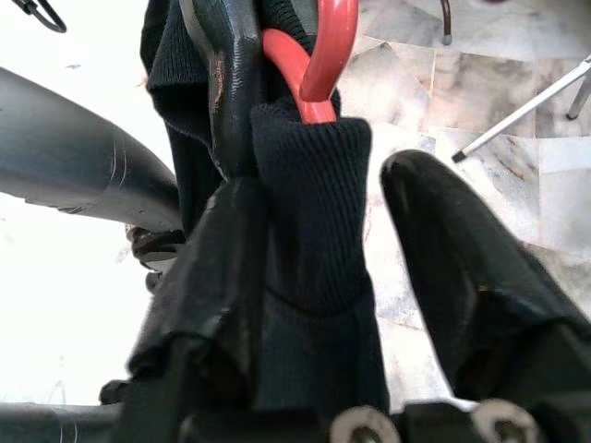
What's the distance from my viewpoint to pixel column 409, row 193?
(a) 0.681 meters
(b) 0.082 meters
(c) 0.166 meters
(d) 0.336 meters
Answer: b
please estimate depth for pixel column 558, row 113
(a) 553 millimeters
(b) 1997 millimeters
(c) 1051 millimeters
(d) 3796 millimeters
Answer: c
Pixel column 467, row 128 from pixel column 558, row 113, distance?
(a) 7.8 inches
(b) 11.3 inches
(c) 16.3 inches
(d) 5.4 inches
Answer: b
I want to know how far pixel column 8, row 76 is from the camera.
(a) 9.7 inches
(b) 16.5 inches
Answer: a
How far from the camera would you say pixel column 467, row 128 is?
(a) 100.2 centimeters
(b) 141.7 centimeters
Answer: a
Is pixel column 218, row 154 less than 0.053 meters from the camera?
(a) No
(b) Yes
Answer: a
